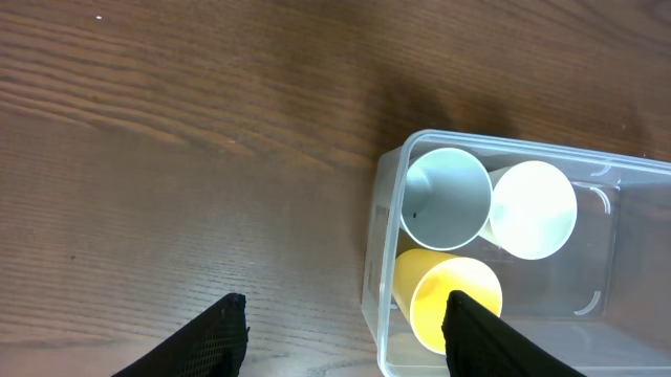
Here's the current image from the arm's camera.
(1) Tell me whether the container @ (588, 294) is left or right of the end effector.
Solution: right
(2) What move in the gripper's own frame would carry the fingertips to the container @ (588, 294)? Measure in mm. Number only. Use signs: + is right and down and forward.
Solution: 291, 212, 228
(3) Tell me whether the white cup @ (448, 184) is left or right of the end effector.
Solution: right
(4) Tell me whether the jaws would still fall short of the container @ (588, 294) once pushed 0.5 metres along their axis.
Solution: No
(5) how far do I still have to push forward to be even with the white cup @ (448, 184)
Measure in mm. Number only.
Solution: 210
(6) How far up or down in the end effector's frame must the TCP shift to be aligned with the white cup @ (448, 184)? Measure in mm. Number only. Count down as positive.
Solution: 62
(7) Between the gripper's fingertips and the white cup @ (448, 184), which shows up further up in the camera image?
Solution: The white cup @ (448, 184)
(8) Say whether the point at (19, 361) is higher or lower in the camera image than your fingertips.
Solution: Lower
